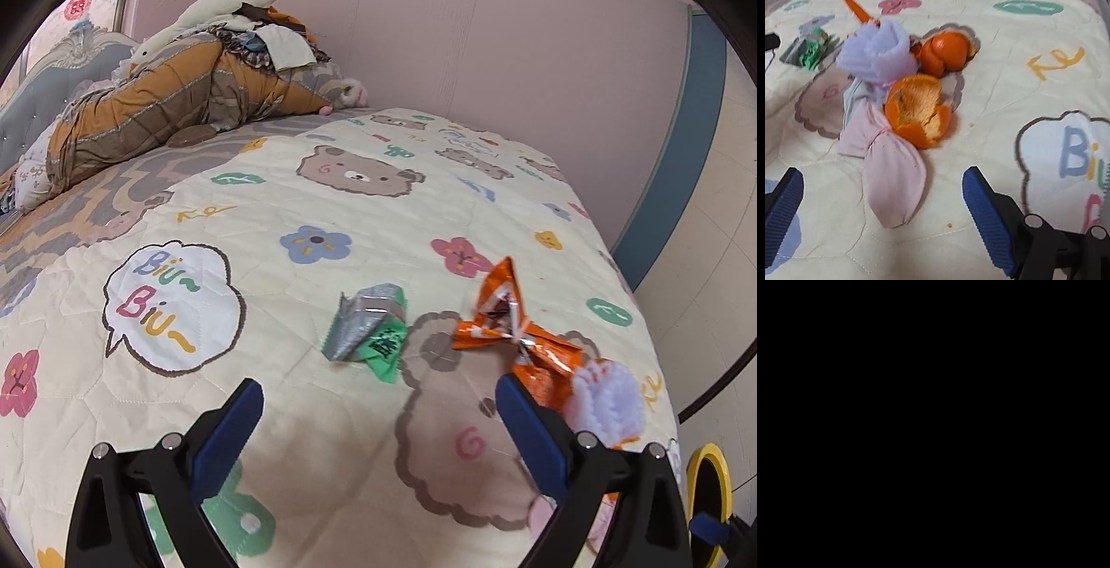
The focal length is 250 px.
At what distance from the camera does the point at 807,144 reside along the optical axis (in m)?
0.239

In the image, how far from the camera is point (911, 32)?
1.065 feet

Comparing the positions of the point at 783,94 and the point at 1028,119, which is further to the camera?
the point at 783,94

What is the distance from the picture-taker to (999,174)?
0.184 meters

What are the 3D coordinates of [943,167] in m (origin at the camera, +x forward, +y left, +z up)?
(0.199, -0.005, -0.022)

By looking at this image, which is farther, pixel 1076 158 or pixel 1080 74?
pixel 1080 74

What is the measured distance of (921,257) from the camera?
158 millimetres

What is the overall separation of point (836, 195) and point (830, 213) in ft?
0.059

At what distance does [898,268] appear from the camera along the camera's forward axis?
15.5 centimetres

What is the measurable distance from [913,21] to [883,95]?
0.560 feet

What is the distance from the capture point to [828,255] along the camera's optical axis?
167mm

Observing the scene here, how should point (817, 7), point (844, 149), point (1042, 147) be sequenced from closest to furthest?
point (1042, 147)
point (844, 149)
point (817, 7)

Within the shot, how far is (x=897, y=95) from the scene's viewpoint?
0.213 meters

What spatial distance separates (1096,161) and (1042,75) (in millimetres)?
103

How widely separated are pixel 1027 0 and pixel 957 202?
32.2 cm

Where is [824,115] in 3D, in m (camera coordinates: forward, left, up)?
(0.263, 0.127, 0.026)

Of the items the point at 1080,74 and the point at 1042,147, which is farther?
the point at 1080,74

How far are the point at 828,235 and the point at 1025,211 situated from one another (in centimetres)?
14.9

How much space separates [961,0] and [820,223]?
36.9cm

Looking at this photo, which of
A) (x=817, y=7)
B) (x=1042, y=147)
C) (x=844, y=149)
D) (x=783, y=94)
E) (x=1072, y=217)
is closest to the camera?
(x=1072, y=217)

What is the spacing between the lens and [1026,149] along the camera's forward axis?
0.191 m

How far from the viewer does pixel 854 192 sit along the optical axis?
0.200 metres

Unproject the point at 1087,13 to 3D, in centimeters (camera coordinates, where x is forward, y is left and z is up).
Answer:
(29.8, -24.0, 17.5)
